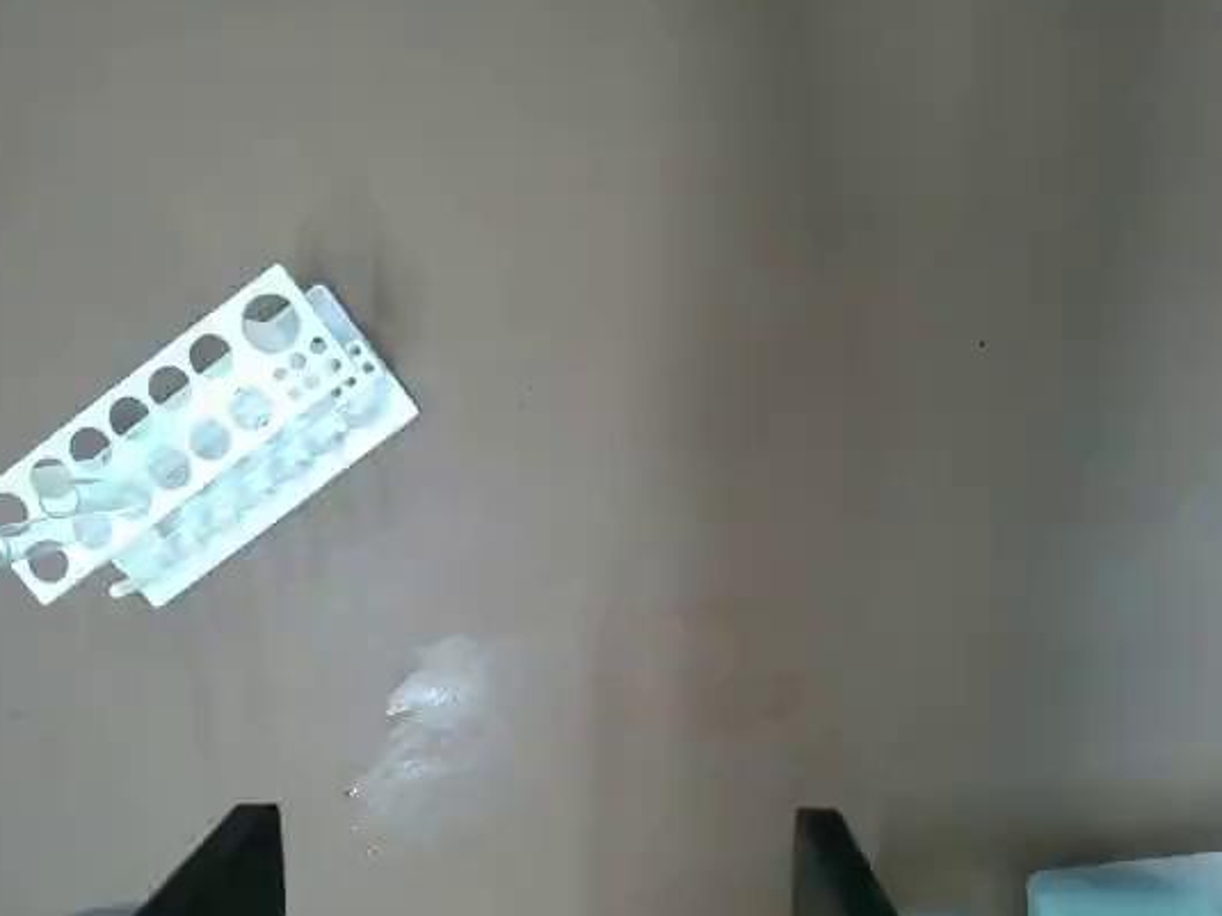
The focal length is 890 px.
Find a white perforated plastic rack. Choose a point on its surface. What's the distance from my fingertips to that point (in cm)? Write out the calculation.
Where the fingertips would meet: pixel (544, 823), depth ≈ 15.6 cm
White perforated plastic rack: pixel (270, 396), depth ≈ 47.1 cm
Ahead = object depth − fingertip depth = 47.1 − 15.6 = 31.5 cm
Right of the fingertips ≈ -16.2 cm
Down from the fingertips ≈ -12.5 cm
Straight-line distance = √(ahead² + right² + down²) = √(31.5² + (-16.2)² + (-12.5)²) = 37.6 cm
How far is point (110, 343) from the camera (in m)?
0.558
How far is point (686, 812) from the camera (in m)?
0.620
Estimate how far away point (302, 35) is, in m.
0.529
